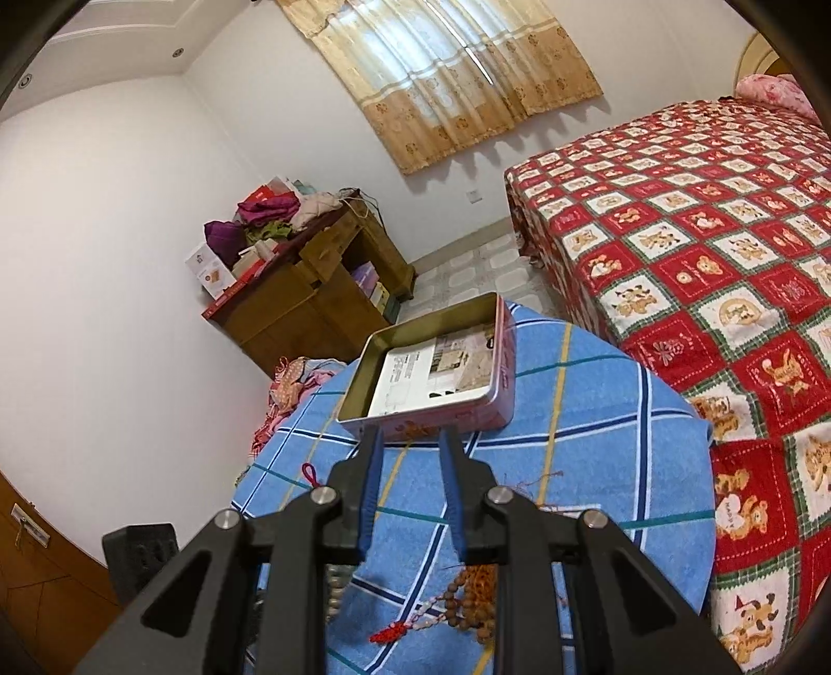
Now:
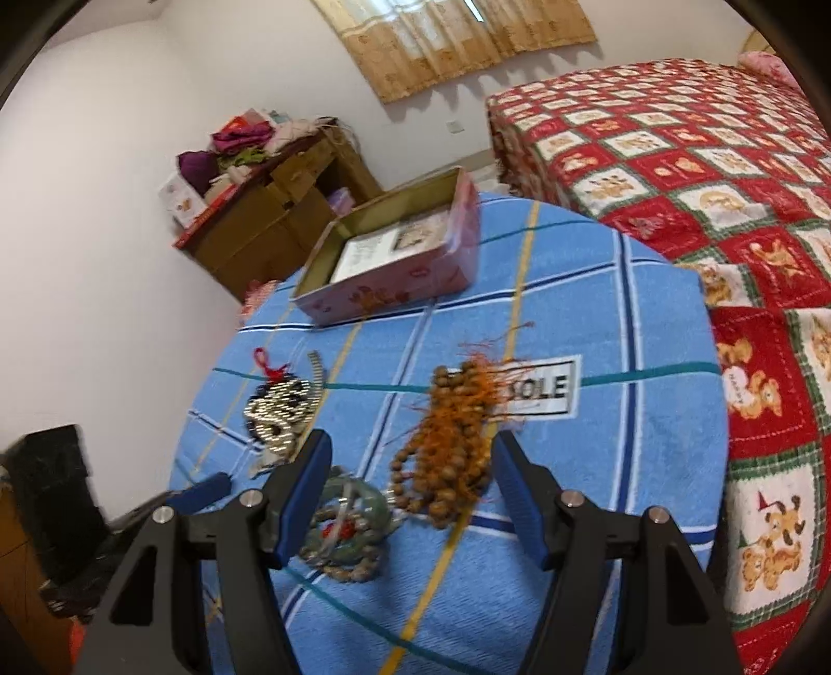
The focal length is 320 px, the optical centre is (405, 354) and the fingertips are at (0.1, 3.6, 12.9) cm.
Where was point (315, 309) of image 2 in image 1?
[360, 431]
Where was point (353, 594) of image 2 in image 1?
out of view
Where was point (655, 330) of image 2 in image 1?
[664, 485]
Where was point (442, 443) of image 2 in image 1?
[487, 581]
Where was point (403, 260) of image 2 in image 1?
[448, 405]
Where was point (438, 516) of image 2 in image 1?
[482, 637]
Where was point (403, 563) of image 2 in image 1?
[451, 661]
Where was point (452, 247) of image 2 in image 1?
[493, 395]
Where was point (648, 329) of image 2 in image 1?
[659, 484]
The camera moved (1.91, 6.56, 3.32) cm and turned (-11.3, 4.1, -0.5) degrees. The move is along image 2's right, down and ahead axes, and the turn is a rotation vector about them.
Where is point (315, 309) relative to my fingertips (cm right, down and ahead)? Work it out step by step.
Match in image 1: (360, 431)
Lens distortion: too large to triangulate
Depth by eye: about 33.1 cm
Right of the camera: about -9.8 cm
Down from the camera: about -4.9 cm
From the fingertips = (right, down, depth) - fingertips = (-9.8, -4.9, 33.1) - (0.1, 3.6, 12.9) = (-9.9, -8.5, 20.2) cm
Would closing now pinch that exact spot? no
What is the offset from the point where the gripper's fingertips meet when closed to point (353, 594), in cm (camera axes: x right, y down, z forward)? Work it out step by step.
Match in image 1: out of view, so can't triangulate
Depth by eye: about 14.3 cm
Right of the camera: about -3.0 cm
Down from the camera: about 13.8 cm
From the fingertips = (right, down, depth) - fingertips = (-3.0, 13.8, 14.3) - (0.1, 3.6, 12.9) = (-3.1, 10.2, 1.4) cm
Would closing now pinch that exact spot? no
